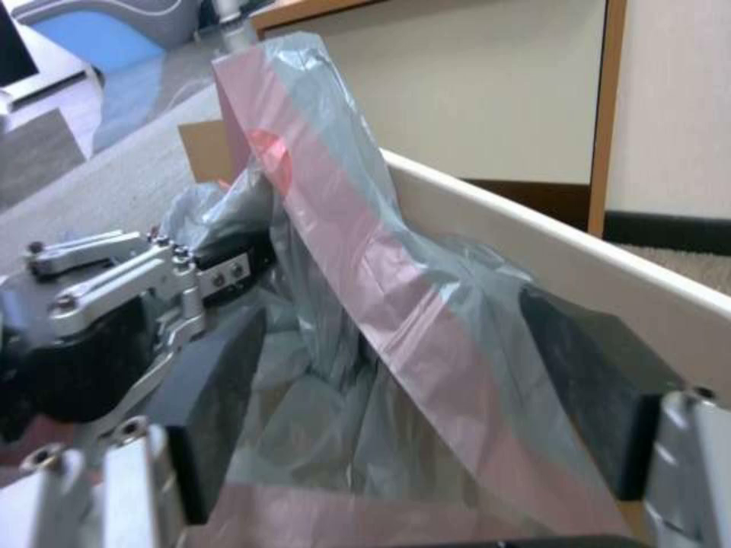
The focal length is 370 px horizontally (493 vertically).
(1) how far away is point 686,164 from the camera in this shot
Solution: Estimated at 25.3 in.
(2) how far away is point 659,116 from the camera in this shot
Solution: Estimated at 24.6 in.
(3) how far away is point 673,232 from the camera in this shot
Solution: Estimated at 27.7 in.
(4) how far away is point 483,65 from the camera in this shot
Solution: Estimated at 14.6 in.
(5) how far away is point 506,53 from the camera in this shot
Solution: Estimated at 13.9 in.
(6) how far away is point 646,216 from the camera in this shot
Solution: Estimated at 28.1 in.
